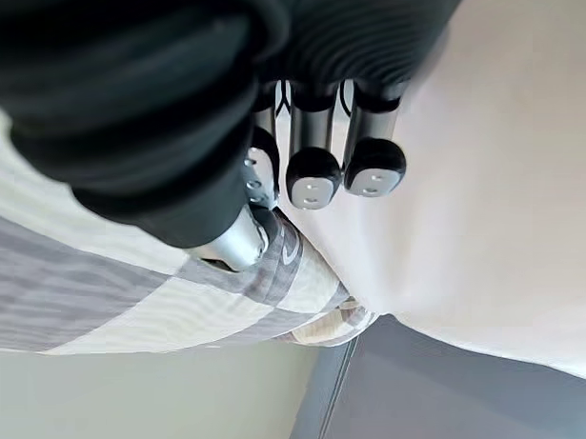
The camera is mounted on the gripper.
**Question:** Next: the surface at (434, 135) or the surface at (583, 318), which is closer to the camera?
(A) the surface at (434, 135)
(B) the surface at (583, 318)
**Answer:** A

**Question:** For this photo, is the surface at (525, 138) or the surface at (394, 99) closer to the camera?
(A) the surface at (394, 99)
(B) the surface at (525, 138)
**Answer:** A

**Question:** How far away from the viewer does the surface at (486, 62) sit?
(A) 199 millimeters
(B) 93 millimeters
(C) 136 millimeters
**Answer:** C

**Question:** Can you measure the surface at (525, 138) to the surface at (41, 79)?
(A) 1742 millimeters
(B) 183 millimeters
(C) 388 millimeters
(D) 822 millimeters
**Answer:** B

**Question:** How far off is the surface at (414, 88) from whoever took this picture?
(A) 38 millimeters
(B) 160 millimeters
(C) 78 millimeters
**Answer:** B

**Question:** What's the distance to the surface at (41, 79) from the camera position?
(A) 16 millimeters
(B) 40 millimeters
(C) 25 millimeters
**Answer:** B

